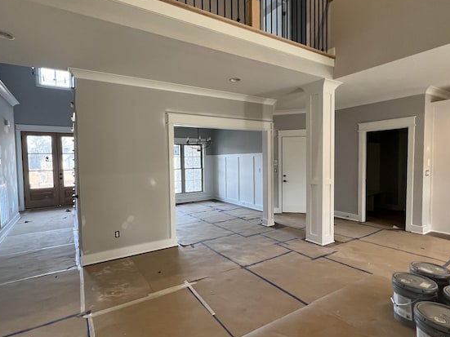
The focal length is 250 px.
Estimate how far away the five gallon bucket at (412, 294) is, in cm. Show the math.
Edges: (413, 273), (413, 327)
True size ≈ 33.3 cm
Size in pixels = 327 − 273 = 54 px
Distance = focal length × true size ÷ size in pixels = 250 × 33.3 ÷ 54 = 154.2 cm
